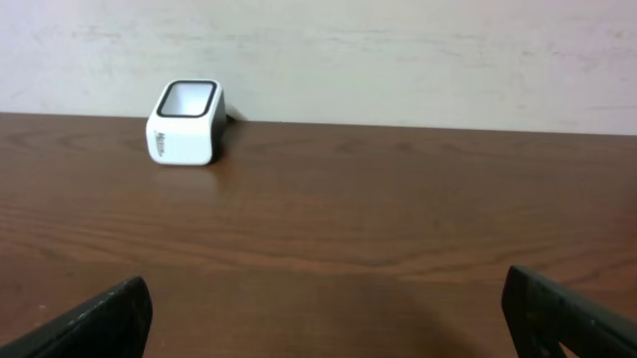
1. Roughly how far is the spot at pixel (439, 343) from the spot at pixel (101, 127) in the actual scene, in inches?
About 24 in
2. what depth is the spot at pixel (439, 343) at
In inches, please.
About 10 in
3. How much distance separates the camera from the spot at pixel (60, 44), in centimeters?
About 57 cm
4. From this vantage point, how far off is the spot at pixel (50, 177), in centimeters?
About 46 cm
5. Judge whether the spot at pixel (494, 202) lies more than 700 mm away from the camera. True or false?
False
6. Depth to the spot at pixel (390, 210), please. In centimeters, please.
About 40 cm
